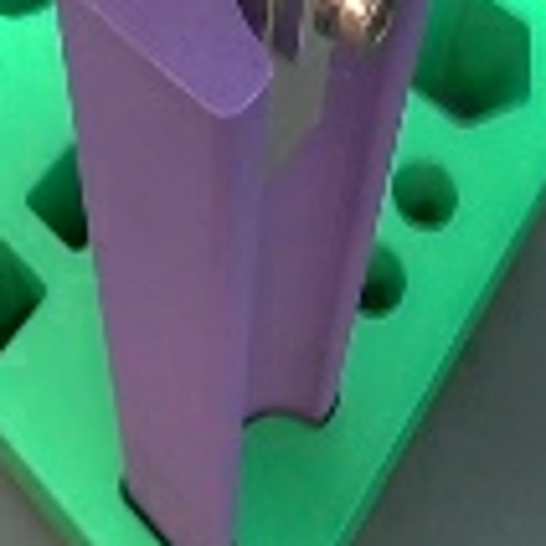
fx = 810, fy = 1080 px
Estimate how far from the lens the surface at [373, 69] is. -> Looks like 15.1 cm.
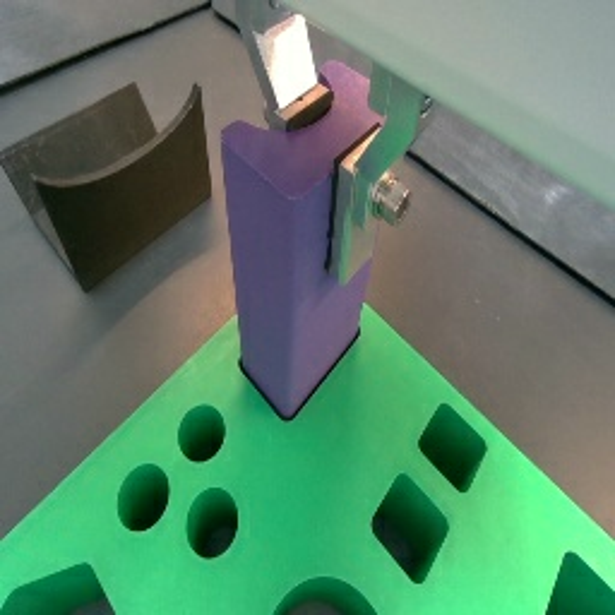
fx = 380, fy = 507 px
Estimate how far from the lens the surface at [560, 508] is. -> Looks like 17.1 cm.
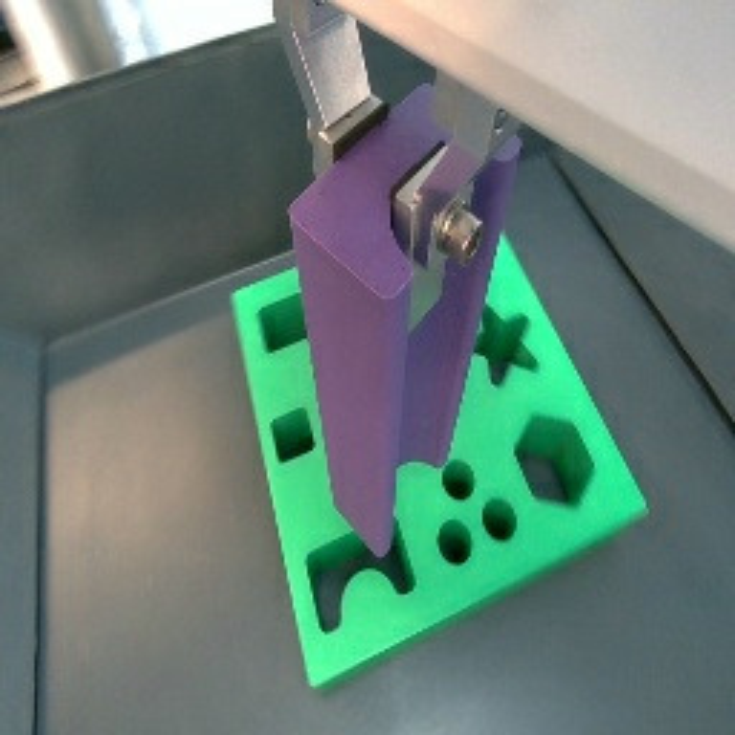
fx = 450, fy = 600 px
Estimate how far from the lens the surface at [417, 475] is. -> Looks like 30.0 cm.
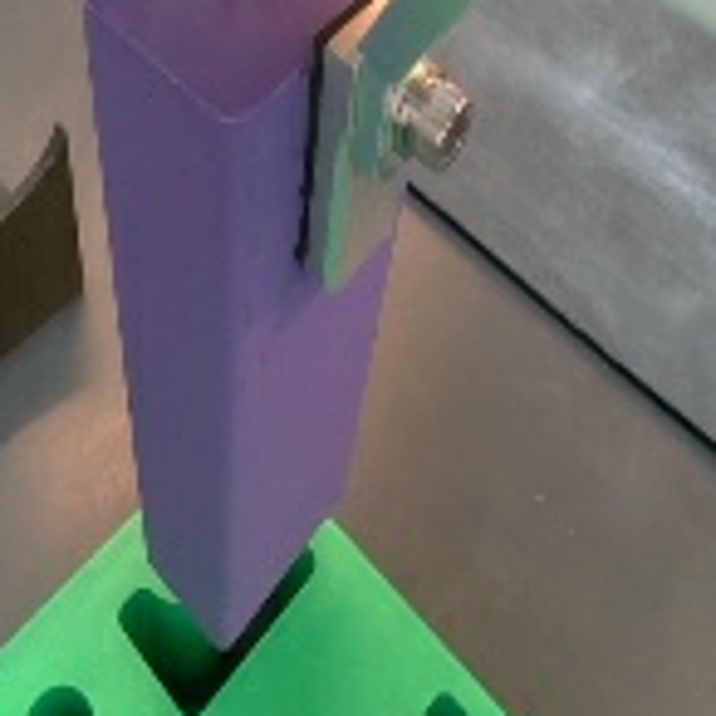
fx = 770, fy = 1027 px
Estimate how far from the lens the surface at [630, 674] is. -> Looks like 32.5 cm.
